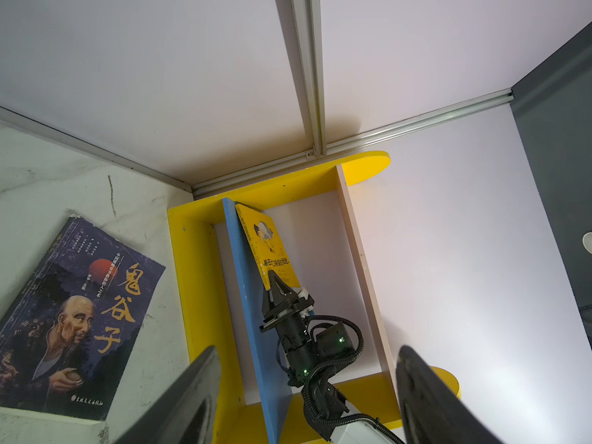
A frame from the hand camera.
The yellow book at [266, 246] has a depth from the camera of sixty-three centimetres.
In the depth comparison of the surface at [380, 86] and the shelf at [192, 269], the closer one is the surface at [380, 86].
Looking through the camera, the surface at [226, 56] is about thirty-four centimetres away.
